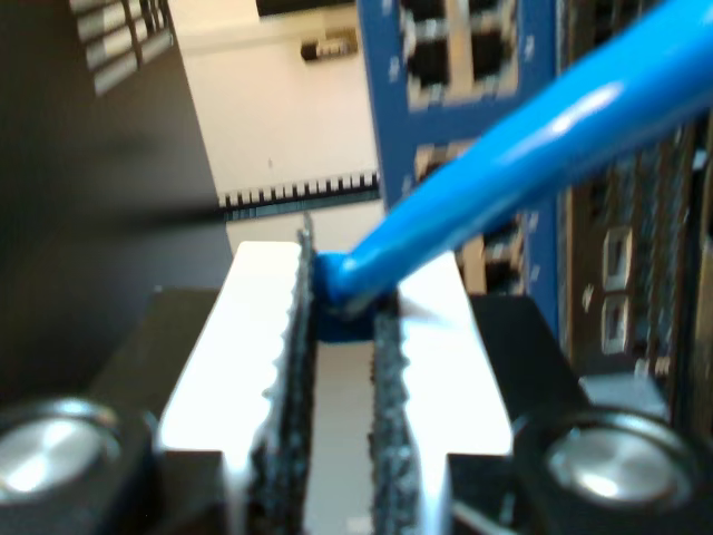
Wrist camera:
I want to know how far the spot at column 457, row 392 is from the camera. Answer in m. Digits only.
0.07
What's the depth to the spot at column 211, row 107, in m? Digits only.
2.18
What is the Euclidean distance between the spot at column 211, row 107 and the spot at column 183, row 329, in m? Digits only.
2.21
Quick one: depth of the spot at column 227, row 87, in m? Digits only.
2.18
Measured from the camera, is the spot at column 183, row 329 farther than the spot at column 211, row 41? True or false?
False.
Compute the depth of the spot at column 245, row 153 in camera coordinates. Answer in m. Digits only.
2.22
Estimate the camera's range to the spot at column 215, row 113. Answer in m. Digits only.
2.19
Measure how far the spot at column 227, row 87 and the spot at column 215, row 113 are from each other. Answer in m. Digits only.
0.09
